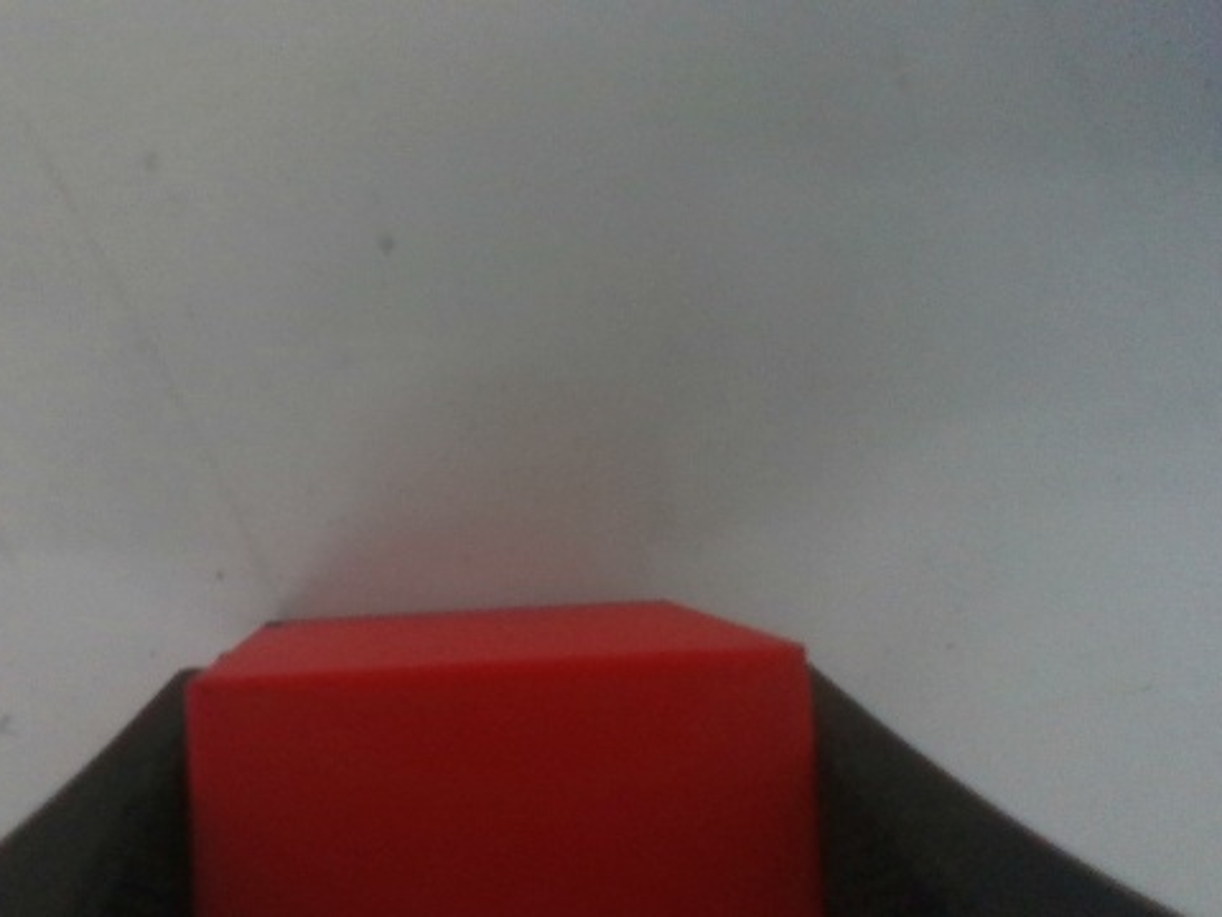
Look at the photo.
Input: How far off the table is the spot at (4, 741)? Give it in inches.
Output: 0.0 inches
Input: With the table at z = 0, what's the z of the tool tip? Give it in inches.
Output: 1.2 inches
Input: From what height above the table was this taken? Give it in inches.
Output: 5.9 inches
